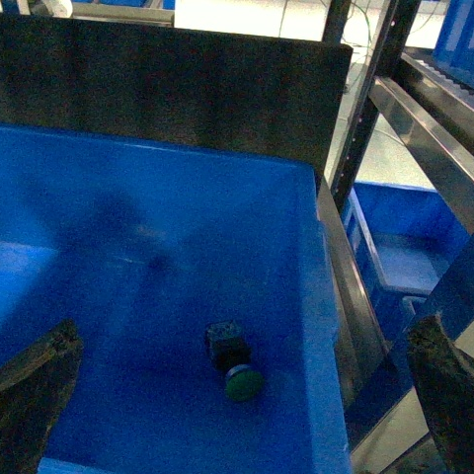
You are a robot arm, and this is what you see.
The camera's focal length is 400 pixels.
| the green button camera depth | 354 millimeters |
| the green button L/R of the gripper | Right |
| the green button vert. offset from the gripper axis, wrist cam | Down 213 millimeters |
